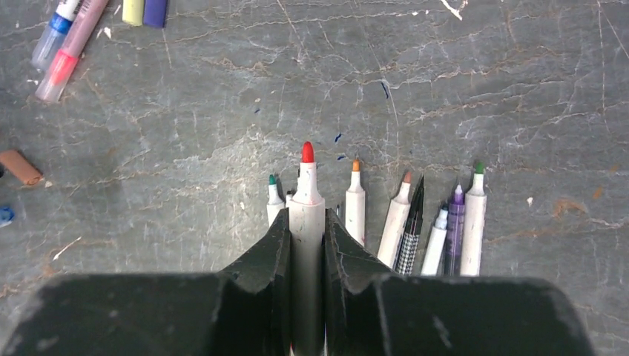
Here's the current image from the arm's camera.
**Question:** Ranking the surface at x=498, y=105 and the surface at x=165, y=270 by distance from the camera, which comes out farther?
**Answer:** The surface at x=165, y=270

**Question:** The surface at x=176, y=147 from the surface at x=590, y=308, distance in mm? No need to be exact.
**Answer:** 299 millimetres

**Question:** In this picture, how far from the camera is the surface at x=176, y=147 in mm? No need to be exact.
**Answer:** 233 millimetres

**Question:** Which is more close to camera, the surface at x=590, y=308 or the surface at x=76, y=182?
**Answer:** The surface at x=590, y=308

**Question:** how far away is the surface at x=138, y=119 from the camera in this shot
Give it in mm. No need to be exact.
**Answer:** 235 millimetres

